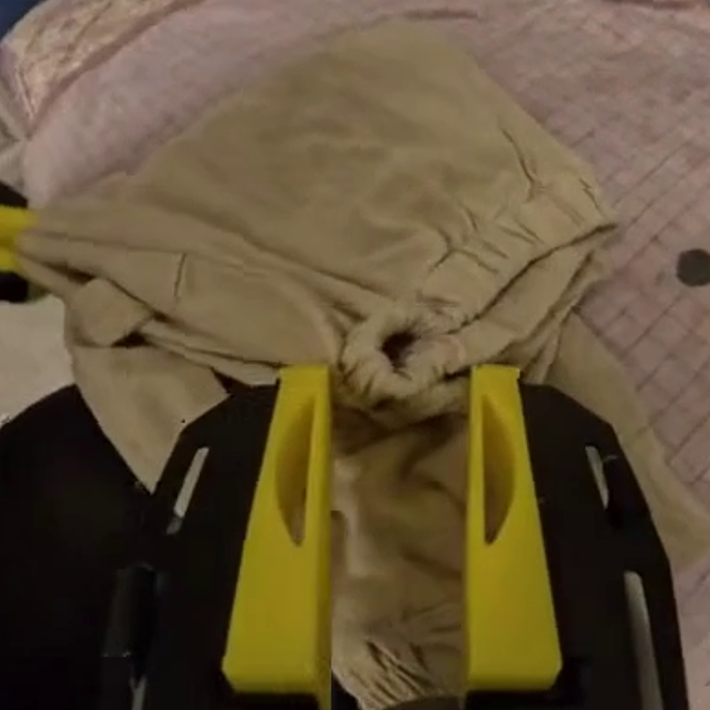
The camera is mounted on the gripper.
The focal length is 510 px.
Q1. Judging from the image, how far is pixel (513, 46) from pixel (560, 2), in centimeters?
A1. That's roughly 9.7 centimeters.

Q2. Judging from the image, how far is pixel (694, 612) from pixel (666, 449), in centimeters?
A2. That's roughly 8.6 centimeters.

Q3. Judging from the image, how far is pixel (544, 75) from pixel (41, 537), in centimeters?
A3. That's roughly 49.1 centimeters.

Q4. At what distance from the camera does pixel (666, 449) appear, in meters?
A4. Estimated at 0.233 meters.

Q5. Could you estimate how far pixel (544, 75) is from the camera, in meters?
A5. Maybe 0.382 meters.

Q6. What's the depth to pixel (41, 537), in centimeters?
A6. Looks like 24.0 centimeters.

